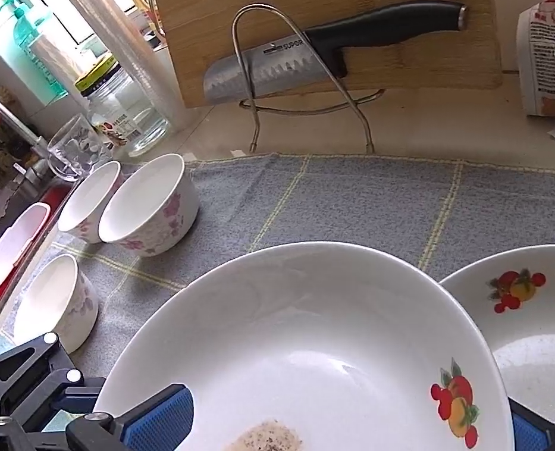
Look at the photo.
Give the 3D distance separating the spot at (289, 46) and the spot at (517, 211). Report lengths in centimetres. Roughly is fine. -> 22cm
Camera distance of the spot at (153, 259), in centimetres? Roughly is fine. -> 43cm
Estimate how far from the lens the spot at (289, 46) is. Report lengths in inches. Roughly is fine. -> 14in
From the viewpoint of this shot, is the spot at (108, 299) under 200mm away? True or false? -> false
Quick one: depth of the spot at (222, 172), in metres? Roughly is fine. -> 0.46m
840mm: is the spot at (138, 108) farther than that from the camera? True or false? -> false
